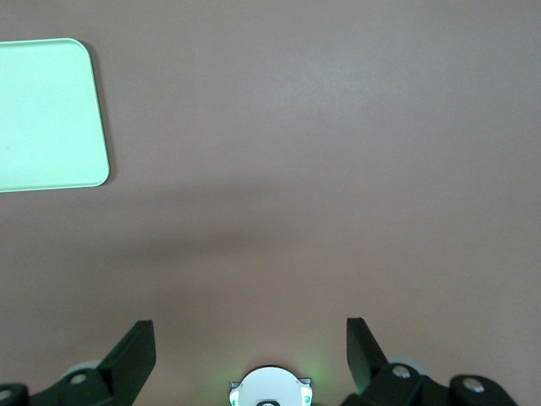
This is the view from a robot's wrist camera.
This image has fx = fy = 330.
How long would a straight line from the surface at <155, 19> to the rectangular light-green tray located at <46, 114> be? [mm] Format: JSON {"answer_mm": 269}
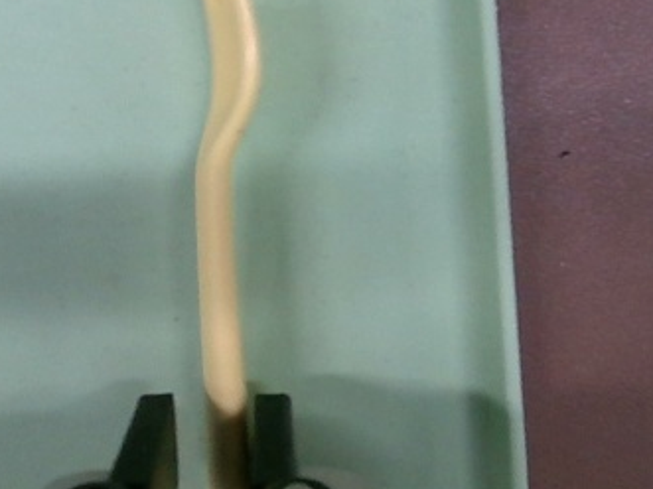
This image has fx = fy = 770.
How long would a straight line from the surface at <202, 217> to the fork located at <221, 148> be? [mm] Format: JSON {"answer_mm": 15}
